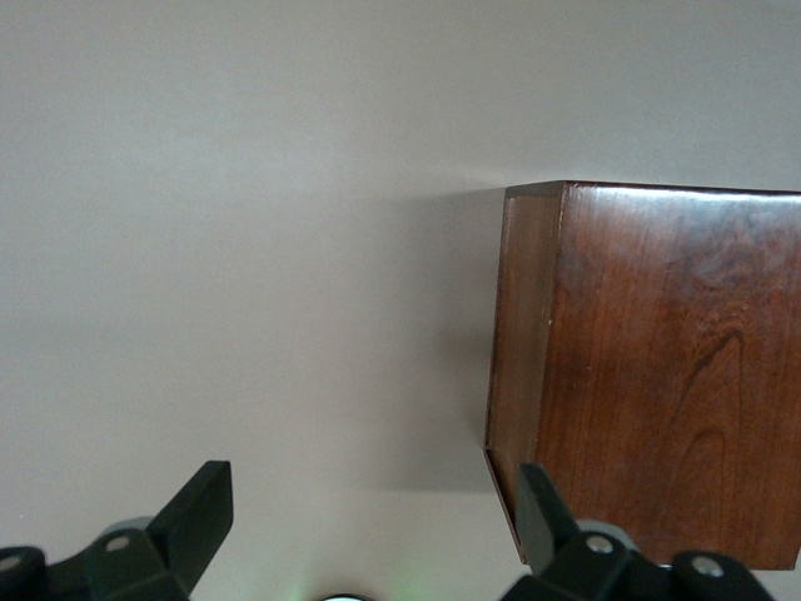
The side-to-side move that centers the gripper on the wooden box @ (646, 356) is 21.4 cm to the right.
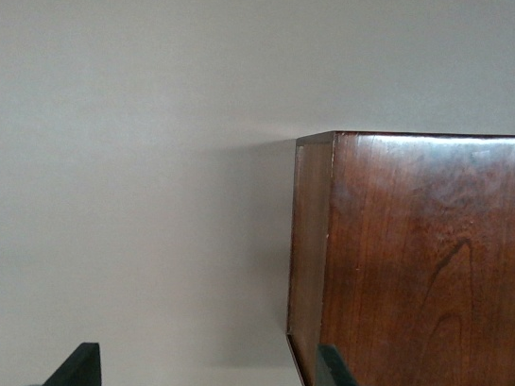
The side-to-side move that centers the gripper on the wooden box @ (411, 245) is 21.4 cm to the right.
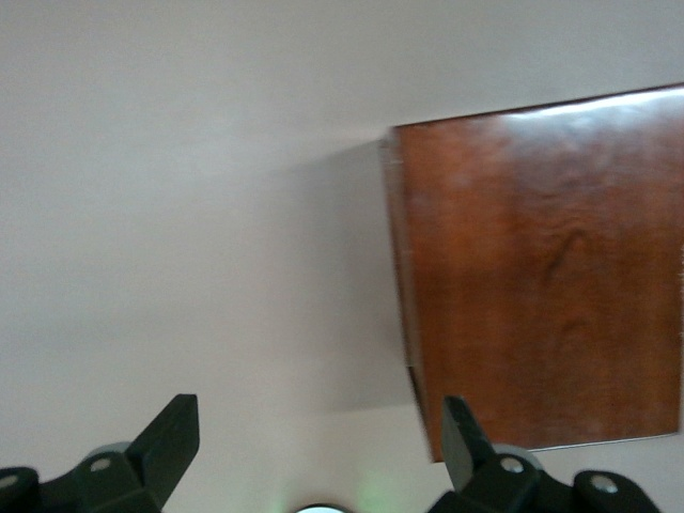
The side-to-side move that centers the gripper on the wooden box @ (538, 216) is 18.6 cm to the right.
